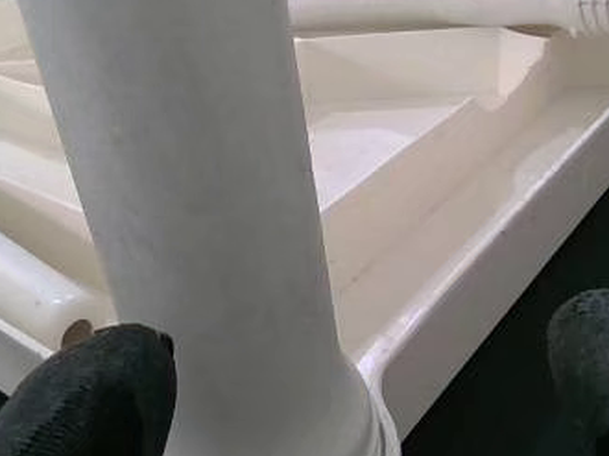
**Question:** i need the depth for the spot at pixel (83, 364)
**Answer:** Around 81 mm.

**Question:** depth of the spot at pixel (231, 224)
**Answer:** Around 100 mm.

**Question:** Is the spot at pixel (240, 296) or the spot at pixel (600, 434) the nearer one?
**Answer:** The spot at pixel (600, 434).

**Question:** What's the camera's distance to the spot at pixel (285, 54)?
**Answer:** Around 101 mm.

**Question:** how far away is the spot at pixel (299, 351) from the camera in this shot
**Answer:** Around 113 mm.

